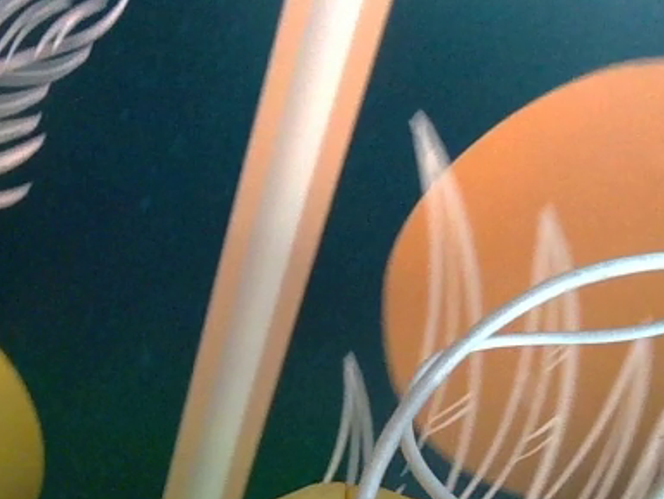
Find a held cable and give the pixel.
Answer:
[590, 280]

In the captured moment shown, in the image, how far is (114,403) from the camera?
353mm

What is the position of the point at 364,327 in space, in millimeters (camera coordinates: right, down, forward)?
(16, 37, 327)

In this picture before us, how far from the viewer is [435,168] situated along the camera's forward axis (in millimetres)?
299

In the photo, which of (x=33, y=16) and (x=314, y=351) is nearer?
(x=33, y=16)

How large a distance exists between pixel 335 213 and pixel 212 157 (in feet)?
0.197

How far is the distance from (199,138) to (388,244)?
9.7cm

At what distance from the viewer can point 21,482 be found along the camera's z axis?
0.376 metres

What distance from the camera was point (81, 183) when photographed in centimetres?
31.5

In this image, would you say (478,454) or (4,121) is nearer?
(4,121)

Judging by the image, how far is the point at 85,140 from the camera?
1.009ft

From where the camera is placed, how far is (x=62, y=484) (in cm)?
37.4

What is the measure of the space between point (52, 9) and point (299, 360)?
0.630 ft

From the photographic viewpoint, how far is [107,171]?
12.27 inches

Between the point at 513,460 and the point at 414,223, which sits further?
the point at 513,460

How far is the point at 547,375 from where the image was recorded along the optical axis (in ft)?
1.075

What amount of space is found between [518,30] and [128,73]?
165mm

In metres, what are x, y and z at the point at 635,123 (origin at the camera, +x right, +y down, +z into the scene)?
(0.127, -0.052, 0.286)
